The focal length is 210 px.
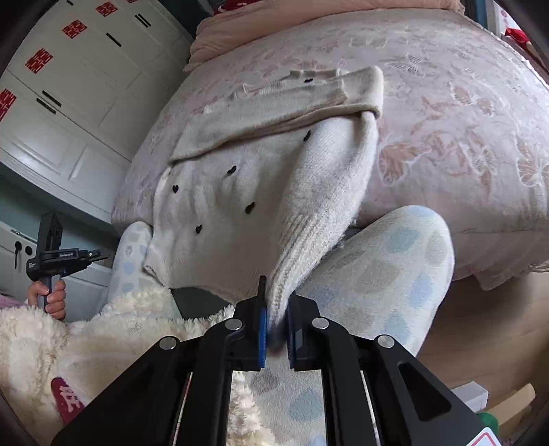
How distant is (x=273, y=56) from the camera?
56.7cm

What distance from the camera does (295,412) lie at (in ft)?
0.44

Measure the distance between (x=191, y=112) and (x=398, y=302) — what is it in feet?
2.50

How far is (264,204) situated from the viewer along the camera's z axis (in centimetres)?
29.7

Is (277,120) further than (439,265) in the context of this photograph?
Yes

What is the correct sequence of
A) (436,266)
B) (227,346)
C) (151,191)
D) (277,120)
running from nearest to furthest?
(227,346), (436,266), (277,120), (151,191)

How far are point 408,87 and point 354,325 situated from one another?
0.44 meters

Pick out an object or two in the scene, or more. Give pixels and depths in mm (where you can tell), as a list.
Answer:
- sweater (240, 185): 330 mm
- fluffy cream robe (102, 325)
- bed (463, 102)

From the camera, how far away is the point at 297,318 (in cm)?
8.4

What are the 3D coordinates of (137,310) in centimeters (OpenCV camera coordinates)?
(-25.3, 14.5, 30.3)

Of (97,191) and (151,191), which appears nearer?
(151,191)

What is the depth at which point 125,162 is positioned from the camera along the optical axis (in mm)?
1154

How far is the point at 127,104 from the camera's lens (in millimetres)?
1081

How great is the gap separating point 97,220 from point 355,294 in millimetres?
1547

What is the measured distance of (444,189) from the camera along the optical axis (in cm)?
22.3

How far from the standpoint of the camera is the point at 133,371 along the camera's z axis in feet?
0.15

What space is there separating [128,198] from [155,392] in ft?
2.34

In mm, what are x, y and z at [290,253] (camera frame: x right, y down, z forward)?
(8, 12, 118)
